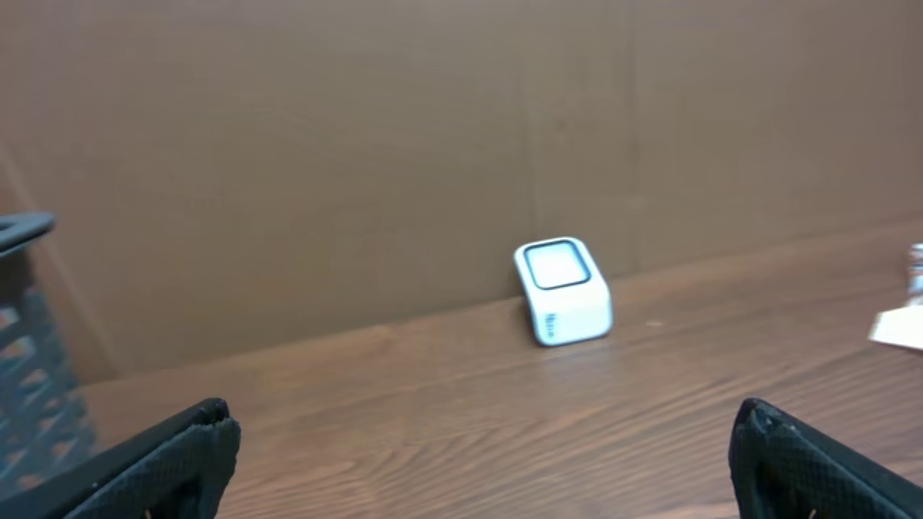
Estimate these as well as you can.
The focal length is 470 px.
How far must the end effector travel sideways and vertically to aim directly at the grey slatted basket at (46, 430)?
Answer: 25.8 cm left and 14.9 cm down
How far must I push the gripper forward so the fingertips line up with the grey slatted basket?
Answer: about 14.0 cm
